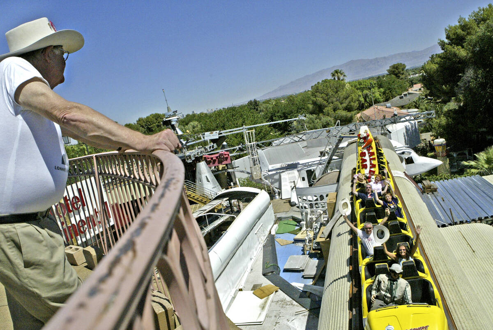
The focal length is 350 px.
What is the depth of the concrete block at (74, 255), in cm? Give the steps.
Opposite edges: (66, 255), (84, 255)
Physical size ≈ 24.2 cm
Size in the image = 84 - 66 = 18 px
Distance from the camera = focal length * physical size / size in the image = 350 * 24.2 / 18 = 470.6 cm
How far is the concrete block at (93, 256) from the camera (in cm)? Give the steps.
Opposite edges: (93, 246), (93, 269)
Physical size ≈ 31.1 cm
Size in the image = 269 - 246 = 23 px
Distance from the camera = focal length * physical size / size in the image = 350 * 31.1 / 23 = 473.3 cm
